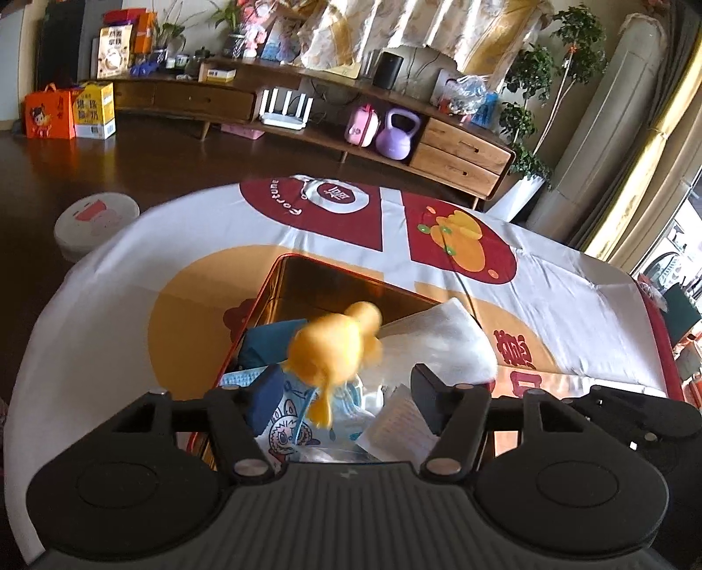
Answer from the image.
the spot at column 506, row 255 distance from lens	52 centimeters
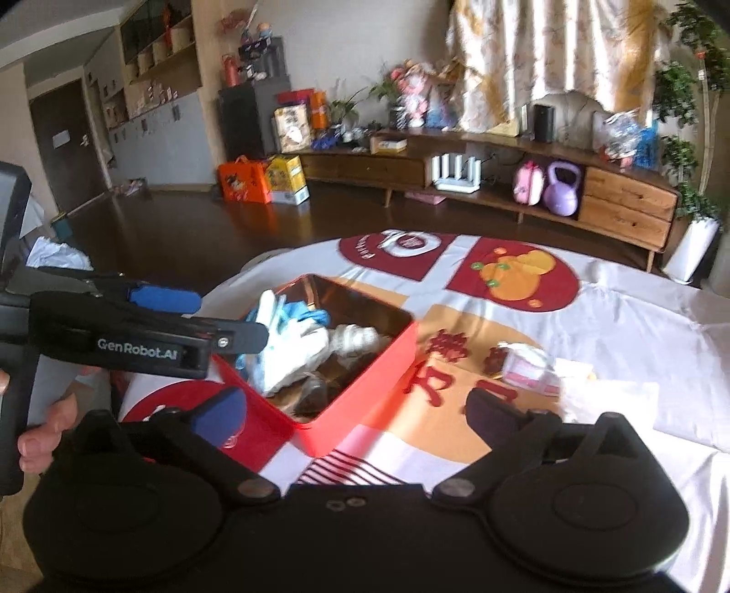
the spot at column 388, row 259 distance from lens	60 centimeters
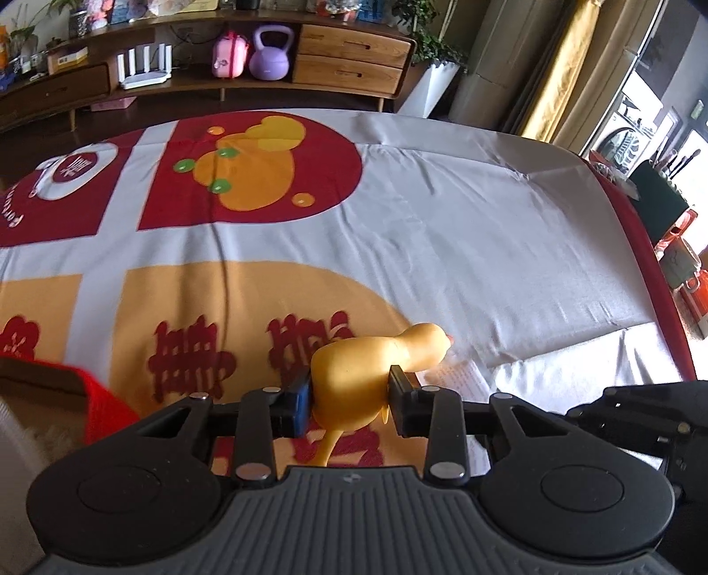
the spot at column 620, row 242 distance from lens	37 centimeters
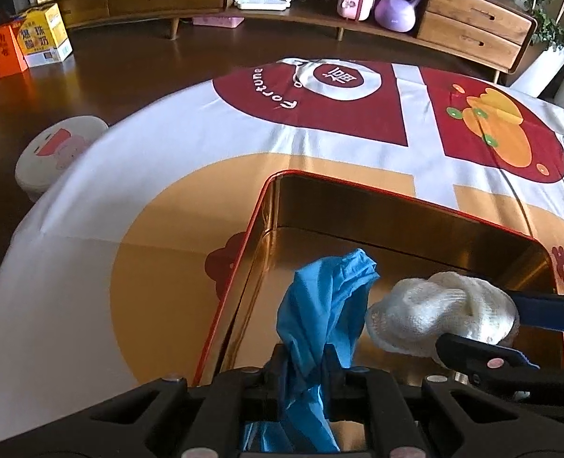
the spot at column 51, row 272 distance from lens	22 centimeters
